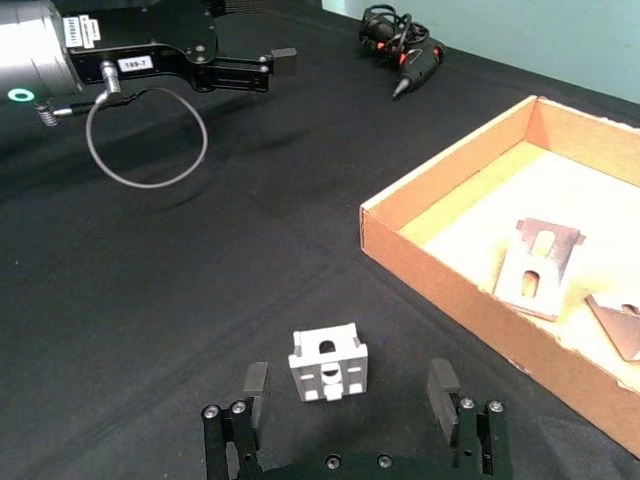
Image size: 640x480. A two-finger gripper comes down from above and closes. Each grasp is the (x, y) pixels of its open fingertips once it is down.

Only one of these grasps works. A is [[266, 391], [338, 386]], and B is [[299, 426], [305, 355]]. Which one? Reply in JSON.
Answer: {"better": "B", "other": "finger_hits_object"}

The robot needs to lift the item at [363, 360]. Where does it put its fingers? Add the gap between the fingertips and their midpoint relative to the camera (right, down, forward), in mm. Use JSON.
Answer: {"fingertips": [[266, 396], [395, 379]], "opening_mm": 65, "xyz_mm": [6, 73, 195]}

